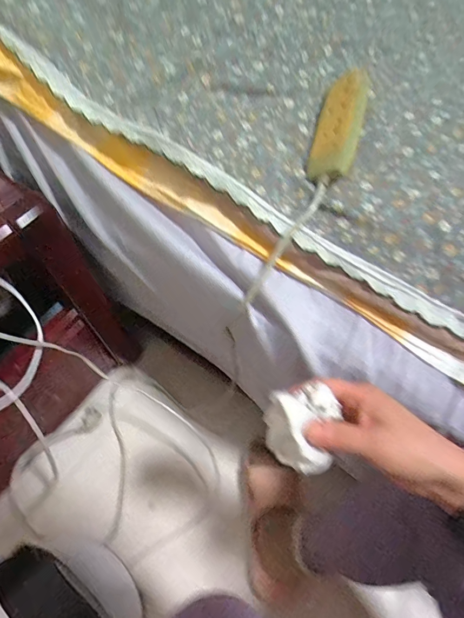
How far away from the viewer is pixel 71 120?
49.0 cm

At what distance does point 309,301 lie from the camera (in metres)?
0.45

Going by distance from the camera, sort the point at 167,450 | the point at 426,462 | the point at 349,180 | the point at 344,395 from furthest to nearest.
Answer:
the point at 167,450 > the point at 349,180 > the point at 344,395 > the point at 426,462

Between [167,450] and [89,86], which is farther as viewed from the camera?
[167,450]

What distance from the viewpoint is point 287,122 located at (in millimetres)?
483

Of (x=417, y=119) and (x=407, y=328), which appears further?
(x=417, y=119)

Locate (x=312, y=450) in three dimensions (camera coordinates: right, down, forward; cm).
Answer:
(6.9, 12.2, 31.1)

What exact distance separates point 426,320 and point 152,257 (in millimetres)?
365

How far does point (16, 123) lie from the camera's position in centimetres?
53.4

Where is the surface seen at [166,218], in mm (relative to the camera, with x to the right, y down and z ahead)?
(-90, -124, 496)

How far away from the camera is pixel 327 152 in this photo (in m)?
0.44

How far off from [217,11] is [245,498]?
2.754ft

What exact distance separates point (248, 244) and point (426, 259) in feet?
0.67

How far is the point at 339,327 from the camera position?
1.430 ft

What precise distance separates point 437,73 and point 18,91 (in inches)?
23.57

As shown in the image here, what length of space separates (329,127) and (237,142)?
120mm

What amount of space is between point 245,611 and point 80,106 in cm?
60.9

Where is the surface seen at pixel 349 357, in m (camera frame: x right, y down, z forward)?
(0.139, 0.058, 0.429)

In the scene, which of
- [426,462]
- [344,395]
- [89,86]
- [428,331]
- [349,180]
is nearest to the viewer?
[426,462]

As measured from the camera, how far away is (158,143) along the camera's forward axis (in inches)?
17.66

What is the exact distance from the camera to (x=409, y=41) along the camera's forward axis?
56.6 cm

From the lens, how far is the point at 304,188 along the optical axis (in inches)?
17.30

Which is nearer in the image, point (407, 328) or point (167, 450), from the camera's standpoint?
point (407, 328)
